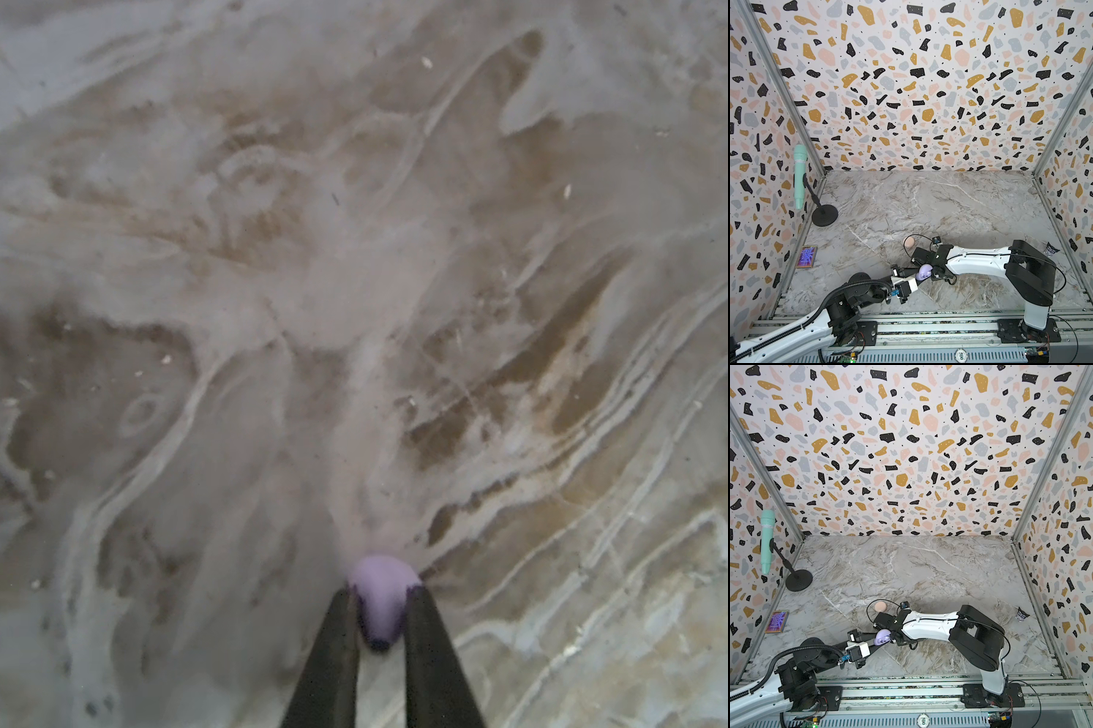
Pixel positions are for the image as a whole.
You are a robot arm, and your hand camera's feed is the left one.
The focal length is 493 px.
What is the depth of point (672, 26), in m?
0.113
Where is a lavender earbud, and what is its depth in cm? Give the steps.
Location: (380, 604)
Edges: (377, 553), (401, 635)
Apparent size = √((401 − 377)² + (635 − 553)²) = 85 px
True size ≈ 1.8 cm
Depth = focal length × true size ÷ apparent size = 493 × 1.8 ÷ 85 = 10.4 cm
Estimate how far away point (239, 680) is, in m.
0.102
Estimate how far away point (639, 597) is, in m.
0.126
